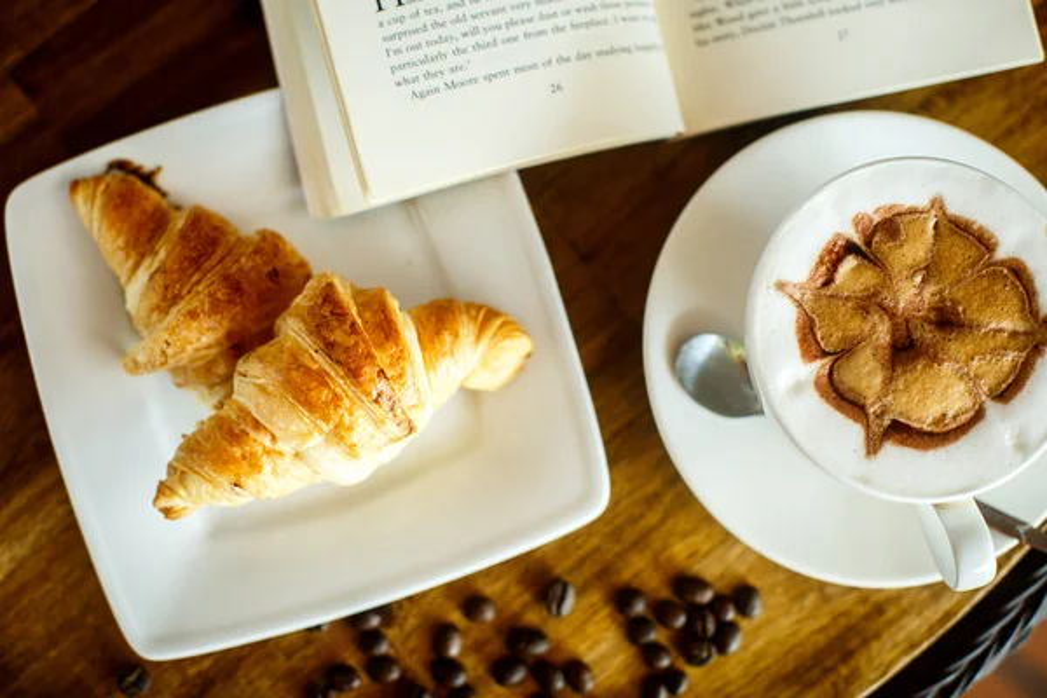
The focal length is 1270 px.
<question>Does the silver spoon at (718, 376) fall at a range of less than 80 cm from the camera? True or false?</question>
<answer>True.</answer>
<question>Checking: how far is the silver spoon at (718, 376) from the coffee cup handle at (958, 543)?</question>
<answer>About 9.3 cm.</answer>
<question>How far into the scene is the golden baked croissant at (339, 393), counting from the camera?</question>
<answer>About 39.0 cm.</answer>
<question>How far is the golden baked croissant at (339, 393) away from pixel (274, 398)?</question>
<answer>About 2.0 cm.</answer>
<question>Which of pixel (601, 323) or pixel (307, 327) is the shorter distance from the camera?</question>
<answer>Pixel (307, 327).</answer>
